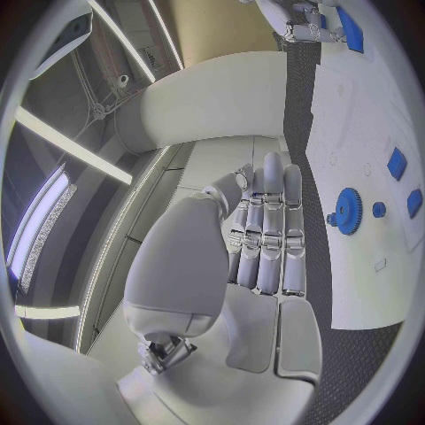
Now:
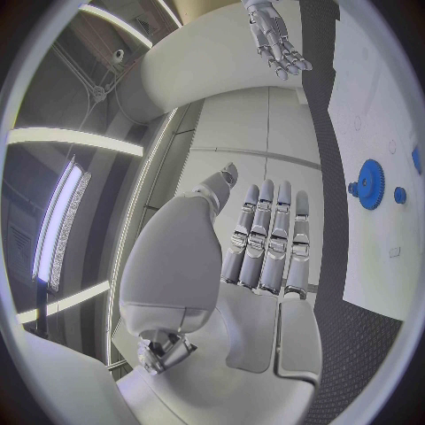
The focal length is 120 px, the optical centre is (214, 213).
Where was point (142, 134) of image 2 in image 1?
[133, 163]
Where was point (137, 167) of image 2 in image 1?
[124, 195]
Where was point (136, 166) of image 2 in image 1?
[123, 194]
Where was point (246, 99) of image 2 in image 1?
[234, 146]
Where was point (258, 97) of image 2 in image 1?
[244, 145]
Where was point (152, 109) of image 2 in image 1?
[146, 141]
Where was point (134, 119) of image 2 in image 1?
[127, 147]
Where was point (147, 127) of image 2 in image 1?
[139, 157]
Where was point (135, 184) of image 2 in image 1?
[120, 211]
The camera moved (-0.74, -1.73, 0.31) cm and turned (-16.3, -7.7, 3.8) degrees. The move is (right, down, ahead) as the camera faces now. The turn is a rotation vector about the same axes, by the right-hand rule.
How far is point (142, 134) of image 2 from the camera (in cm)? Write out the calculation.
In image 1: (133, 163)
Lens distortion: too large to triangulate
Depth ≈ 170.9 cm
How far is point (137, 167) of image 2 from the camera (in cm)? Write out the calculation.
In image 1: (124, 195)
Lens distortion: too large to triangulate
Depth ≈ 139.7 cm
